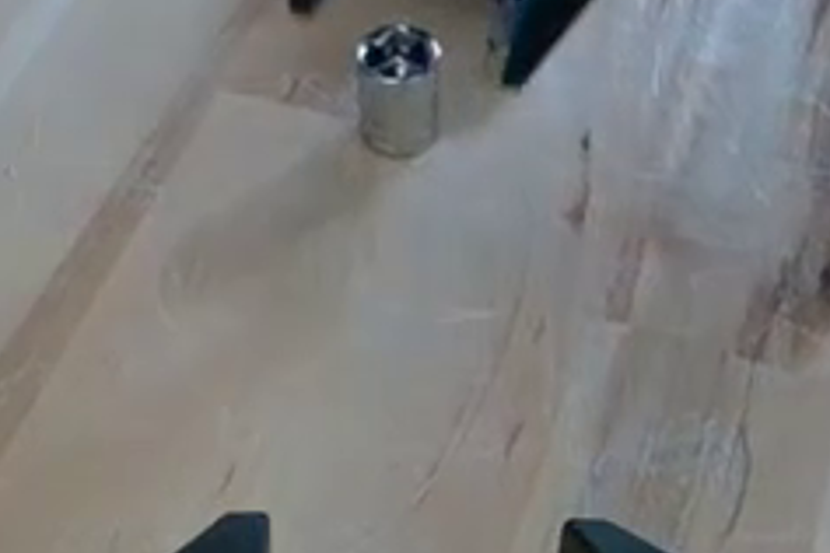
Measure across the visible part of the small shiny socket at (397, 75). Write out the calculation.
Physical size ≈ 2.5 cm
Edge pixels: (397, 26), (397, 155)
Apparent size = 155 − 26 = 129 px
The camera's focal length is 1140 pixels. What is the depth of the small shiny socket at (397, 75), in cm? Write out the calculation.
Depth = focal length × physical size ÷ apparent size = 1140 × 2.5 ÷ 129 = 22.1 cm
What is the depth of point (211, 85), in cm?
24.4
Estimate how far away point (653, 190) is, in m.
0.217
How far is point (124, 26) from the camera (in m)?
0.256
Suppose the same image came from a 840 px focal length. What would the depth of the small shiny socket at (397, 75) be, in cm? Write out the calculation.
Depth = focal length × physical size ÷ apparent size = 840 × 2.5 ÷ 129 = 16.3 cm
